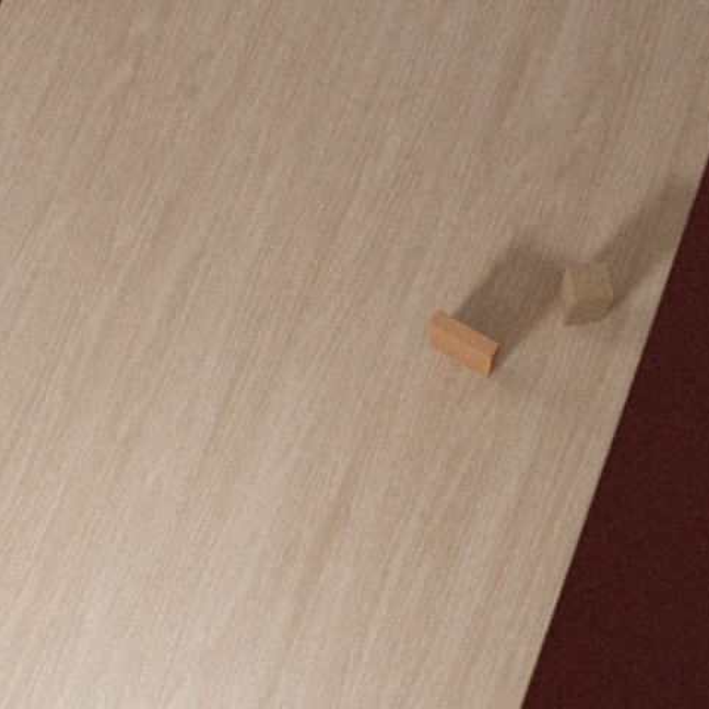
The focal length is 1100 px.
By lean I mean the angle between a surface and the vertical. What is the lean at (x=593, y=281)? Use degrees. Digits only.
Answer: 90
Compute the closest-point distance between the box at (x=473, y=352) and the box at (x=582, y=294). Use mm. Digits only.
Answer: 80
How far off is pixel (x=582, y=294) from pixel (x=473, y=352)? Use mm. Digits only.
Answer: 116
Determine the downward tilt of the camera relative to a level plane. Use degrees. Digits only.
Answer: 77
